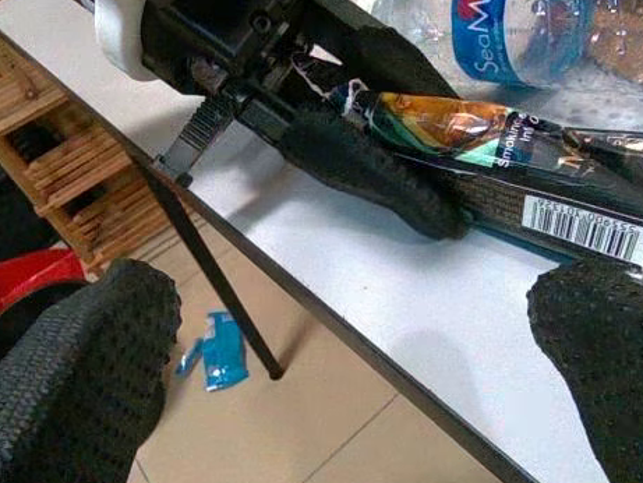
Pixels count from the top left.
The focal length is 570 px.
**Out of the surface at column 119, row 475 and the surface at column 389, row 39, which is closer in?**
The surface at column 119, row 475.

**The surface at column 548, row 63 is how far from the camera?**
176mm.

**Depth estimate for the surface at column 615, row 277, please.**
84mm.

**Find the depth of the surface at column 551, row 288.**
93mm.

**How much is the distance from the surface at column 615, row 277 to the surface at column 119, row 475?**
77mm.

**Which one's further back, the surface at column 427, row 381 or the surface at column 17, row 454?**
The surface at column 427, row 381.

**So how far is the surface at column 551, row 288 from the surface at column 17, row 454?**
79mm.

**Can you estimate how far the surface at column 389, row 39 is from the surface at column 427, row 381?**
109mm.

